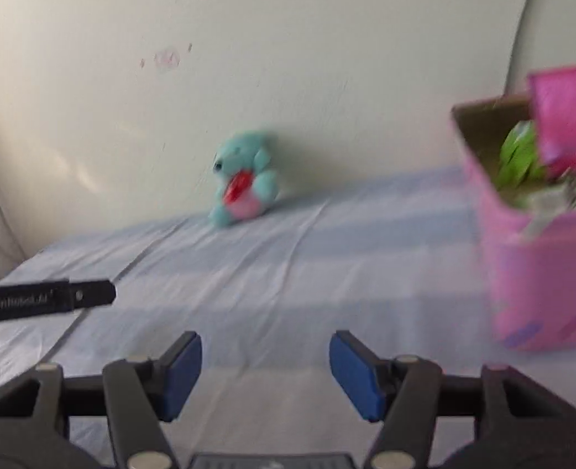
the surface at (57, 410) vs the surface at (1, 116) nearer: The surface at (57, 410)
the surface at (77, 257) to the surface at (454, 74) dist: 0.56 meters
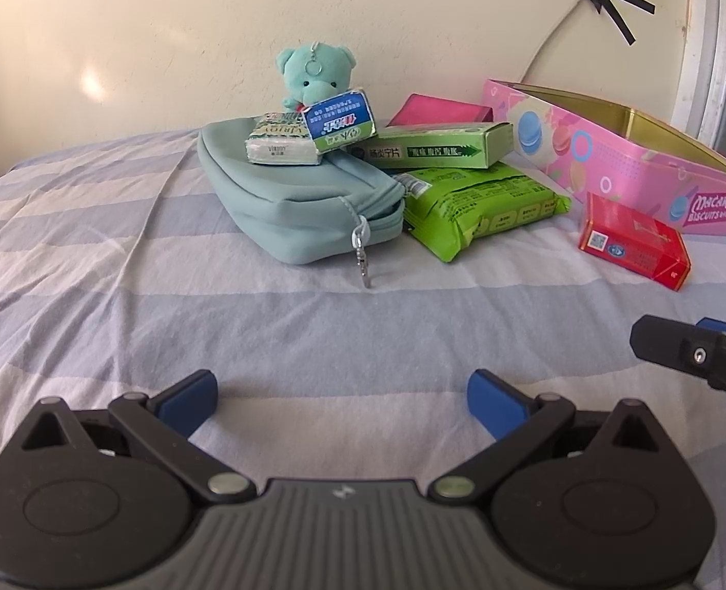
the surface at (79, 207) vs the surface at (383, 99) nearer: The surface at (79, 207)
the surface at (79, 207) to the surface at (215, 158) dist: 0.15 meters
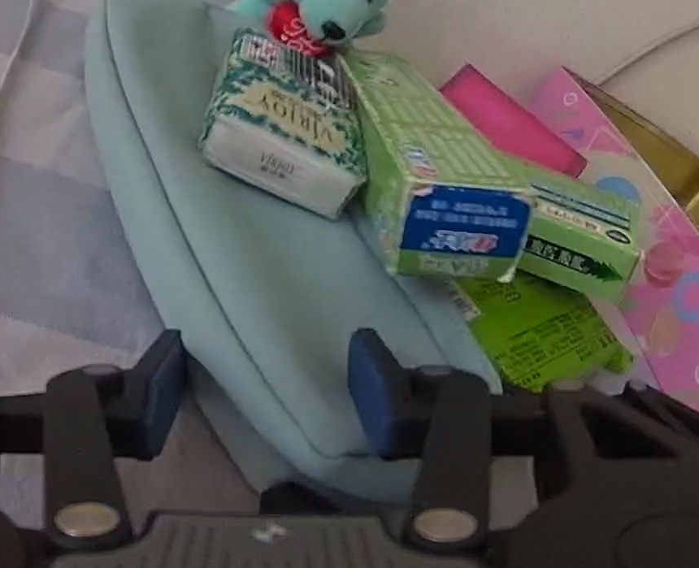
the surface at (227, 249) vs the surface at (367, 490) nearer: The surface at (367, 490)
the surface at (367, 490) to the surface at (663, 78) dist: 0.53 meters
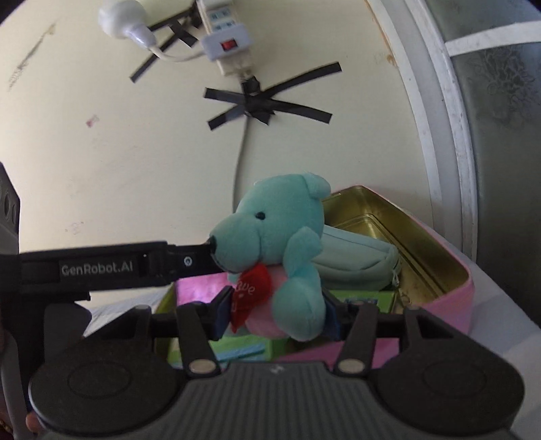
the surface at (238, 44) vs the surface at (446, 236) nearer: The surface at (238, 44)
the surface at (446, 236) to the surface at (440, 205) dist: 0.07 meters
